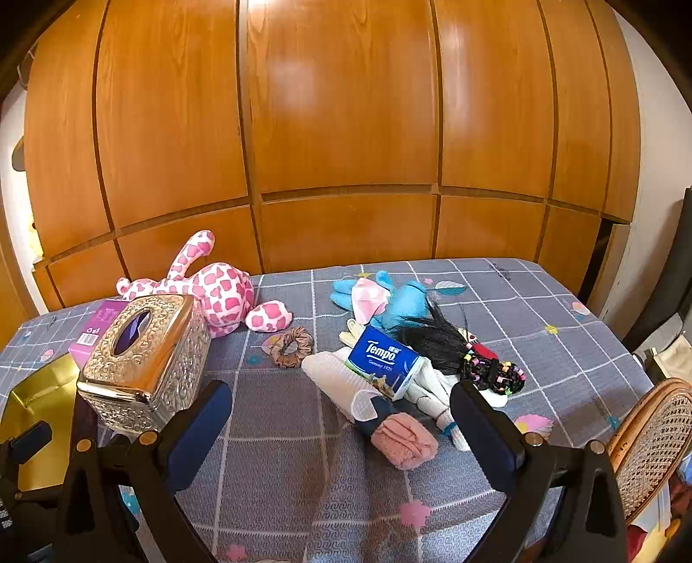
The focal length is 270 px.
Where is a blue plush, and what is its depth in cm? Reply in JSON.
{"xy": [398, 299], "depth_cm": 36.6}
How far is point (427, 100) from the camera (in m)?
0.410
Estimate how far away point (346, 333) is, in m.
0.352
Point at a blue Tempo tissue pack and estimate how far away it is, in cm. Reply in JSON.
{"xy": [385, 362], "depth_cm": 27.2}
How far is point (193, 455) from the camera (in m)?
0.068
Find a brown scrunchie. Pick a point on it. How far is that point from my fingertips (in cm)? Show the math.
Where the fingertips would meet: at (342, 375), depth ≈ 12.9 cm
Brown scrunchie: at (291, 342), depth ≈ 37.5 cm
Forward = object depth − fingertip depth = 37.5 − 12.9 = 24.6 cm
Right of the fingertips ≈ -7.1 cm
Down from the fingertips ≈ 2.2 cm
Straight-line distance = √(forward² + right² + down²) = √(24.6² + (-7.1)² + 2.2²) = 25.7 cm
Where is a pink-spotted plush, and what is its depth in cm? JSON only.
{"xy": [216, 290], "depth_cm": 32.5}
